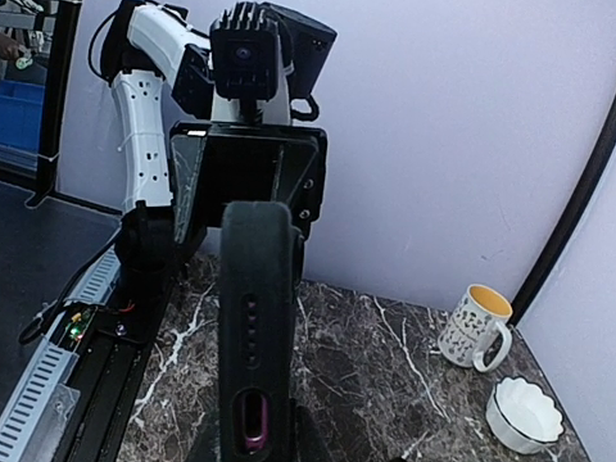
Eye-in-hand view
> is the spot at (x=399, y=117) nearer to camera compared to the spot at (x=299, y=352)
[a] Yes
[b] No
[b]
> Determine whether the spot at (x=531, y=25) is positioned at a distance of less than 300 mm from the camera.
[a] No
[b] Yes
[a]
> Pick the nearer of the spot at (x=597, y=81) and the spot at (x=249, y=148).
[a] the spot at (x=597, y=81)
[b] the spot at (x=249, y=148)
[b]
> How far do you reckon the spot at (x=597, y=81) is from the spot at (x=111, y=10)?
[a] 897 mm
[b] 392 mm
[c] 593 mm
[a]
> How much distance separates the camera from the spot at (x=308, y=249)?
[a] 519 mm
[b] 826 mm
[b]
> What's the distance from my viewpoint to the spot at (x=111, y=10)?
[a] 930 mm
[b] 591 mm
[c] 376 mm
[b]
